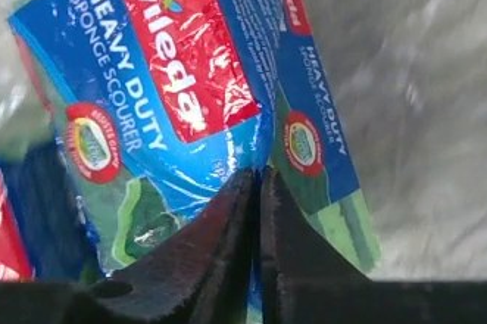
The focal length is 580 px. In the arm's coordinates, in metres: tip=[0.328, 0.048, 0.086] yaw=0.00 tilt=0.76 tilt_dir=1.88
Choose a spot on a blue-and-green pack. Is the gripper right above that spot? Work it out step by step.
Blue-and-green pack: at (193, 81)
Where the gripper would land: (322, 130)
Offset right in the image ≈ -0.019 m
Offset up in the image ≈ 0.026 m
Image right, in the arm's axes = (cos(yaw), sin(yaw)) = (cos(0.00), sin(0.00)) = (1.000, 0.000)
Image up, in the arm's axes = (-sin(yaw), cos(yaw)) = (0.000, 1.000)
Move = offset right * image right + offset up * image up = -0.019 * (1.000, 0.000) + 0.026 * (0.000, 1.000) = (-0.019, 0.026) m
Goal = tip + move = (0.328, 0.048) + (-0.019, 0.026) = (0.309, 0.074) m
Length of the move = sqrt((-0.019)^2 + 0.026^2) = 0.032 m
Lined up (within 0.02 m)? 0.032 >= 0.02, so no
